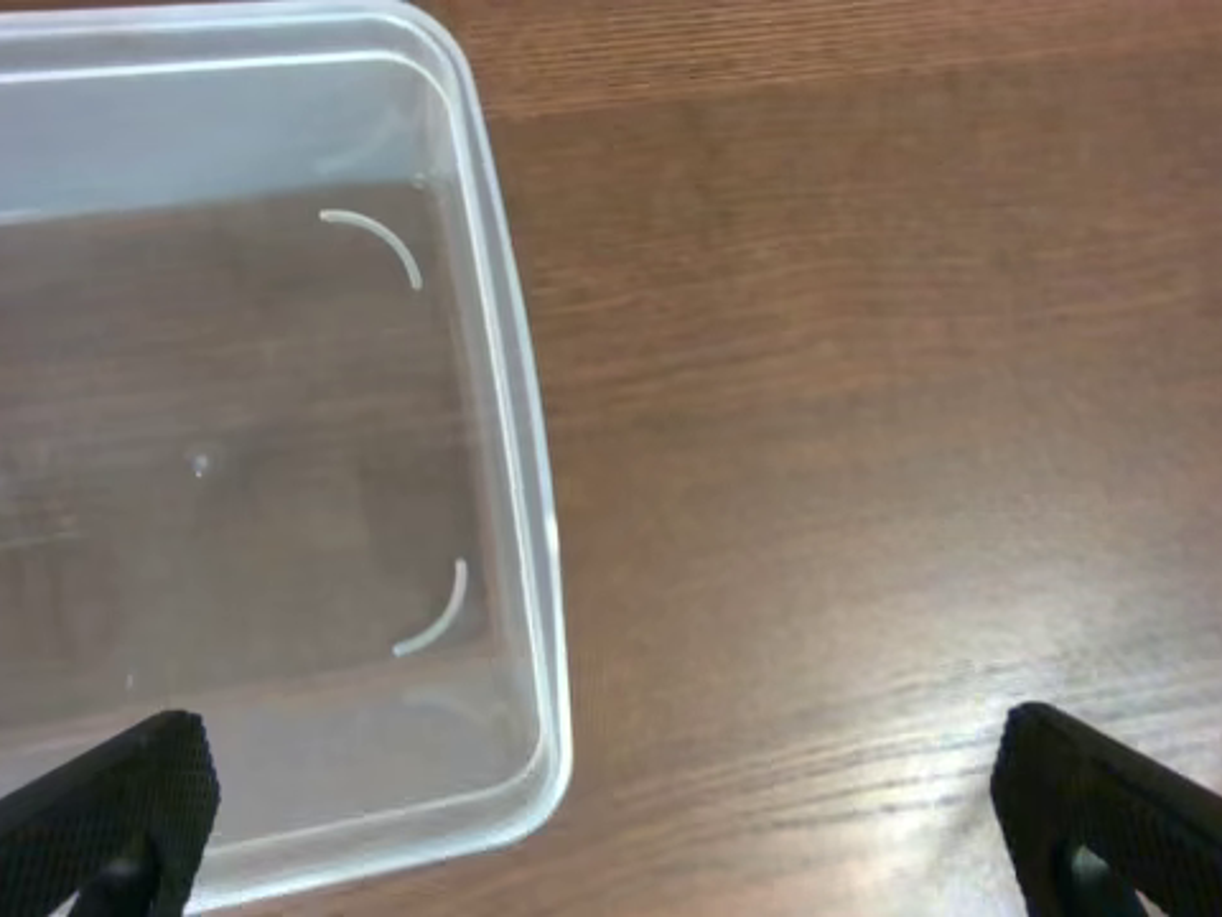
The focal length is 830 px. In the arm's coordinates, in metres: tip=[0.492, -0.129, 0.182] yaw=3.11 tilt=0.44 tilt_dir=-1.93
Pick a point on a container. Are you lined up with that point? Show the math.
Container: pixel (176, 482)
Going straight down, the gripper lands at: (524, 535)
Error right in the picture ≈ -0.112 m
Error up in the picture ≈ 0.018 m
Picture right, in the arm's axes = (cos(yaw), sin(yaw)) = (cos(3.11), sin(3.11)) = (-1.000, 0.032)
Picture up, in the arm's axes = (-sin(yaw), cos(yaw)) = (-0.032, -1.000)
Move = error right × picture right + error up × picture up = -0.112 × (-1.000, 0.032) + 0.018 × (-0.032, -1.000) = (0.111, -0.022) m
New position = tip + move = (0.492, -0.129) + (0.111, -0.022) = (0.603, -0.151) m
Length of the move = √(0.111² + (-0.022)²) = 0.113 m
Lined up (within 0.02 m)? 0.113 ≥ 0.02, so no
